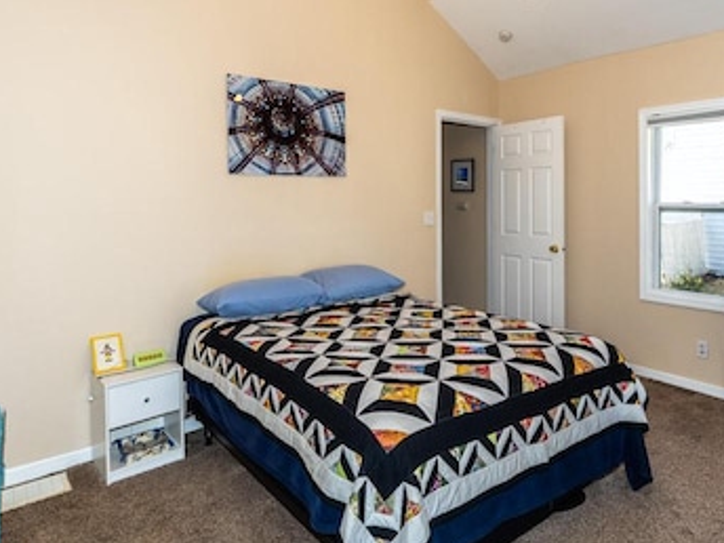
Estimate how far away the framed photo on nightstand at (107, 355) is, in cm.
295.3
